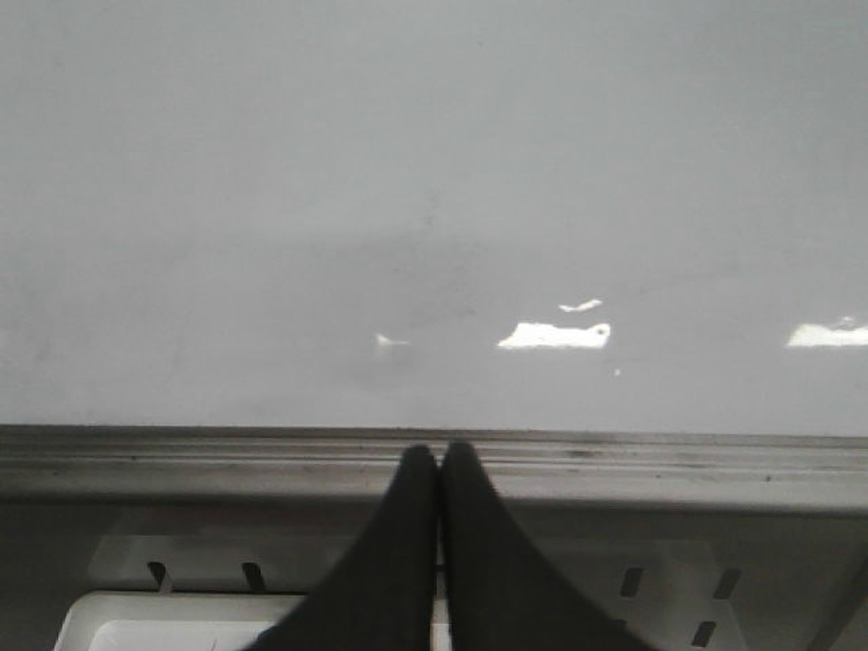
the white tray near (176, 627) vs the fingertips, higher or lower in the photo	Lower.
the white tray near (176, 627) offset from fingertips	114 mm to the left, 162 mm down and 130 mm forward.
